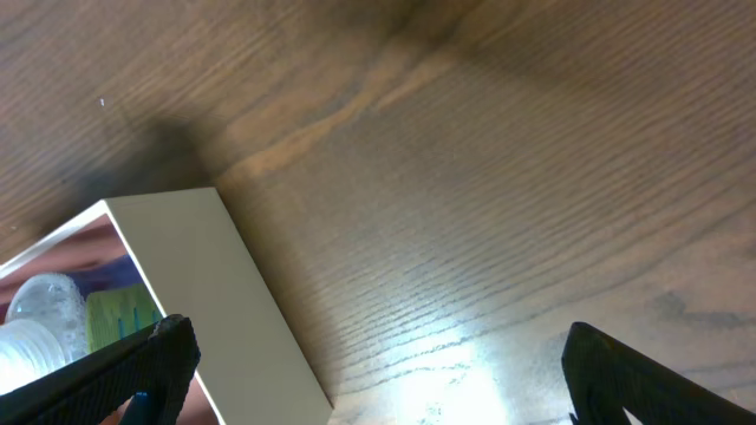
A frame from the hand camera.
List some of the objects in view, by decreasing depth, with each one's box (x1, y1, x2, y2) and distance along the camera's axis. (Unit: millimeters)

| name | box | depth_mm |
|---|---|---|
| white box | [0, 188, 332, 425] | 227 |
| green sponge | [86, 283, 162, 353] | 213 |
| clear plastic bottle | [0, 274, 89, 394] | 188 |

